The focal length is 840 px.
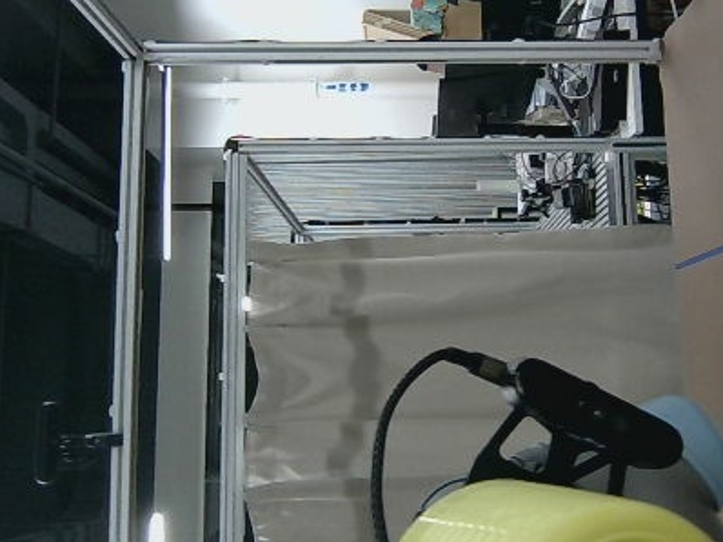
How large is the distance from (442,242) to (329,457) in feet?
1.87

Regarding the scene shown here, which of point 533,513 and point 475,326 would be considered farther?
point 475,326

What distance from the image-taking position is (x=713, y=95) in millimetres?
1185

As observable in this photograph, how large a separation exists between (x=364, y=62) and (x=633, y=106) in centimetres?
88.4

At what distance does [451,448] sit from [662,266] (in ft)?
2.19

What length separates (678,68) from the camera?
134.7 cm

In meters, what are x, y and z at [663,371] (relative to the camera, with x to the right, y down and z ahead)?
(0.720, 0.242, 1.951)

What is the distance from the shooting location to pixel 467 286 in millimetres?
2002

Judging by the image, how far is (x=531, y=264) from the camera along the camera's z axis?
1991 millimetres

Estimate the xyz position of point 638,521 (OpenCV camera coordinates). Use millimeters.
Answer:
(95, 86, 284)

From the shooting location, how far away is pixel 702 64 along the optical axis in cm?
122.5

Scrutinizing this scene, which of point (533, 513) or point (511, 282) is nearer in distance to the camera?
point (533, 513)

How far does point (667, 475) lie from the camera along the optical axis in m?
0.49

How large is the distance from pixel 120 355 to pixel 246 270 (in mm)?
670

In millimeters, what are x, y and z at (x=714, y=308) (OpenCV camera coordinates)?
(523, 56, 1203)

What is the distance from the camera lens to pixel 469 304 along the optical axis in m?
2.00

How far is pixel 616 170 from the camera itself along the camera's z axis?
2051mm

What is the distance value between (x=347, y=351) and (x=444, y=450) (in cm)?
32.5

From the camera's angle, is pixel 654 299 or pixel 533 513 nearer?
pixel 533 513

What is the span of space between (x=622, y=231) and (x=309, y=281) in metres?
0.77

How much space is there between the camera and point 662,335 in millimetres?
1958
